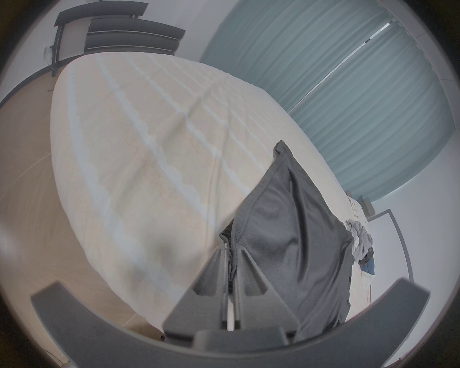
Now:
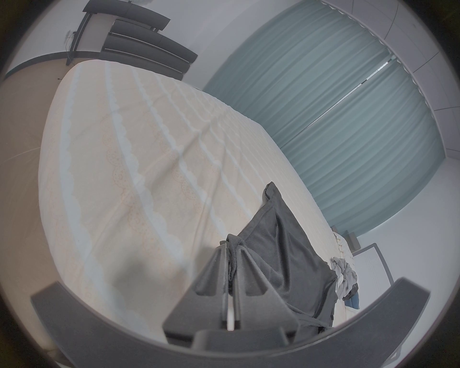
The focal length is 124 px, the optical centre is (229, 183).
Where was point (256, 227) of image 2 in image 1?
[270, 181]
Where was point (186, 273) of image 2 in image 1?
[205, 219]
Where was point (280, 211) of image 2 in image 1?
[292, 167]
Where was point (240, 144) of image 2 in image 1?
[244, 106]
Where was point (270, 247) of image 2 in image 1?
[285, 199]
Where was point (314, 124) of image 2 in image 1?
[320, 85]
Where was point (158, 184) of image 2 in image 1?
[169, 141]
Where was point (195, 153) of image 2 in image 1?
[200, 114]
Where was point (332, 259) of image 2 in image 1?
[347, 222]
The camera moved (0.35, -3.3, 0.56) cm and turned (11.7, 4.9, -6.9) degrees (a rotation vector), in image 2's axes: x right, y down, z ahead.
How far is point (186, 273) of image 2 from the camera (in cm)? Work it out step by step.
In image 1: (205, 219)
Lens distortion: too large to triangulate
Depth ≈ 10.4 cm
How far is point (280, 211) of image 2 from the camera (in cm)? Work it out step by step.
In image 1: (292, 167)
Lens distortion: too large to triangulate
Depth ≈ 31.5 cm
